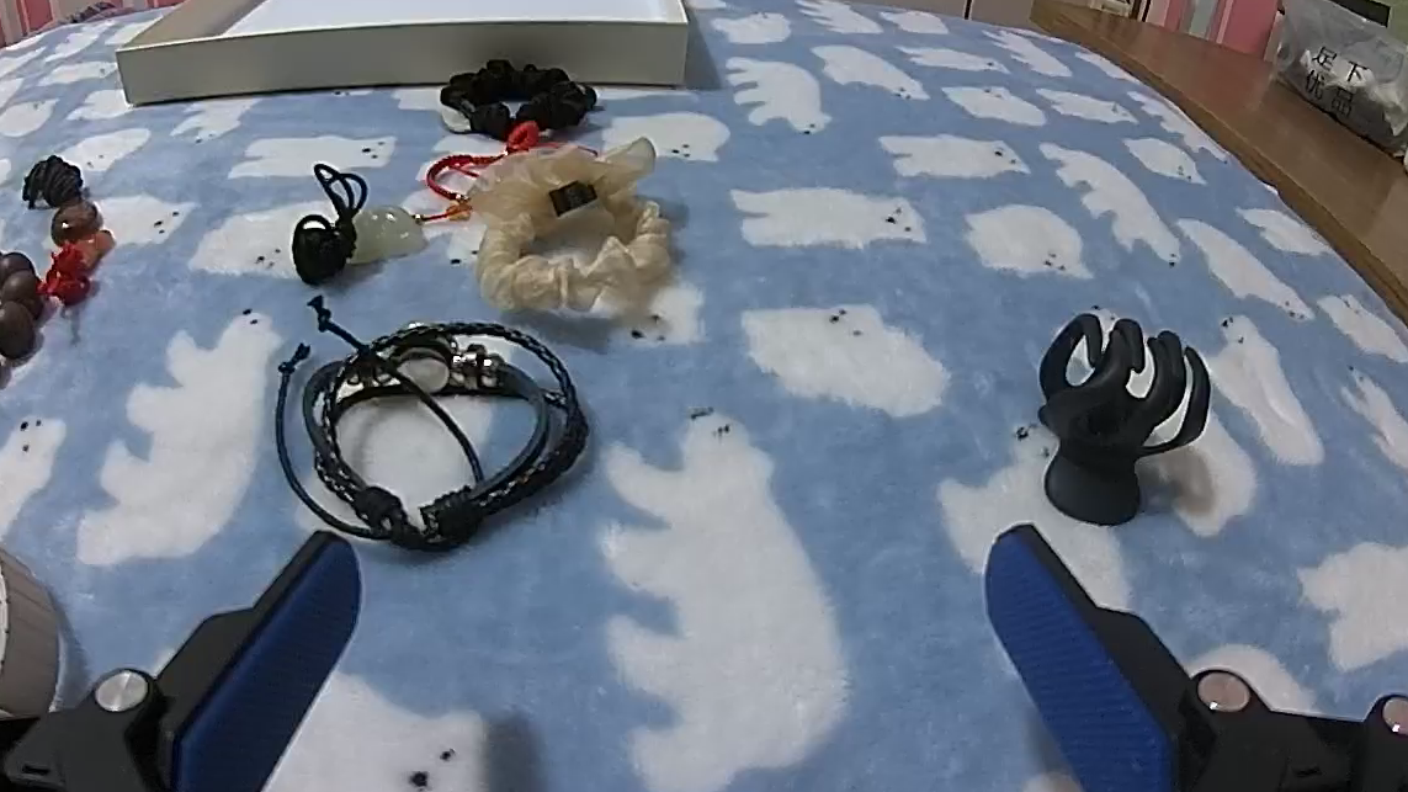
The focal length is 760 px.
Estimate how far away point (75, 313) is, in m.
0.211
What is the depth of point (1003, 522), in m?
0.175
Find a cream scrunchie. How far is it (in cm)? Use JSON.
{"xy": [513, 197], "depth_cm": 24.8}
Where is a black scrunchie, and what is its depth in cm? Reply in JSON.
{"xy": [553, 102], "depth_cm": 32.8}
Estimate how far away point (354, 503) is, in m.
0.161
